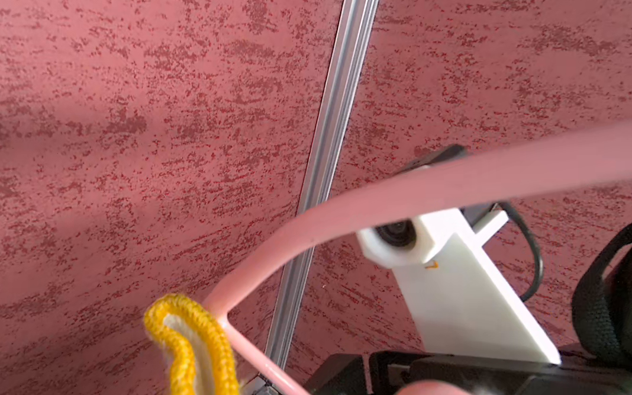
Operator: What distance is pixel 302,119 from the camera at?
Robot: Pixel 302,119 sits about 59.2 centimeters away.
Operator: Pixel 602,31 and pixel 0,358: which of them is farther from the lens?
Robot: Pixel 602,31 is the more distant one.
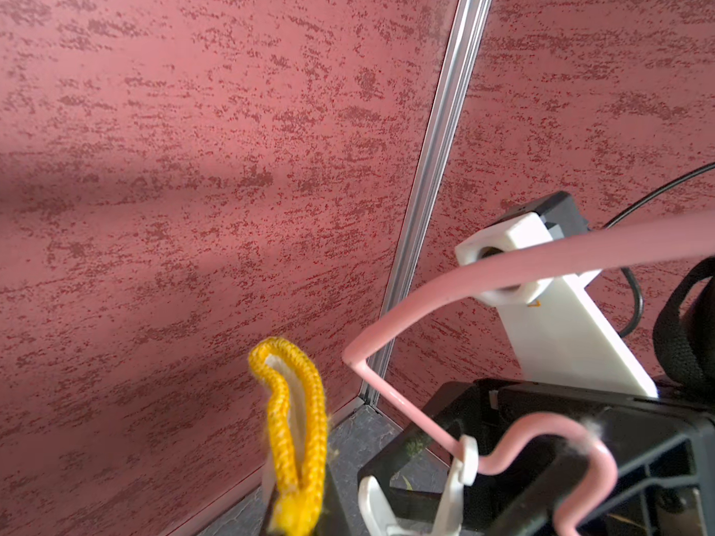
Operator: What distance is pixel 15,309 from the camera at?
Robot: Pixel 15,309 sits about 21.5 centimeters away.
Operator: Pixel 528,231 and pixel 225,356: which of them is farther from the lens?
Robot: Pixel 225,356 is the more distant one.
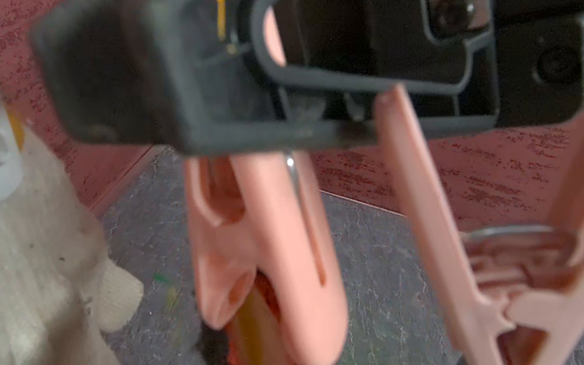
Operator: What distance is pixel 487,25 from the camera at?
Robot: Pixel 487,25 sits about 8.7 centimeters away.
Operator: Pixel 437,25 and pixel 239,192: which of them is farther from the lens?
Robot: Pixel 437,25 is the more distant one.
